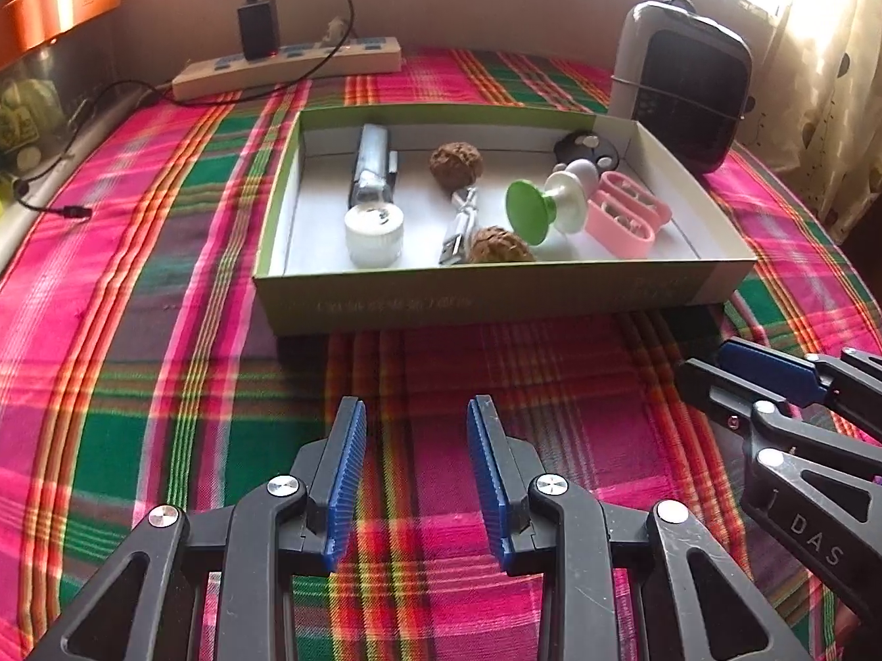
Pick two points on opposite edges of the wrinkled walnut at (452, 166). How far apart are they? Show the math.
Actual size ≈ 2.9 cm
Opposite edges: (433, 175), (480, 154)
Size in the image = √((480 − 433)² + (175 − 154)²) = 51 px
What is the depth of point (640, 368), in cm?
15.5
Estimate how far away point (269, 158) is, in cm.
25.1
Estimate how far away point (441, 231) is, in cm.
20.3
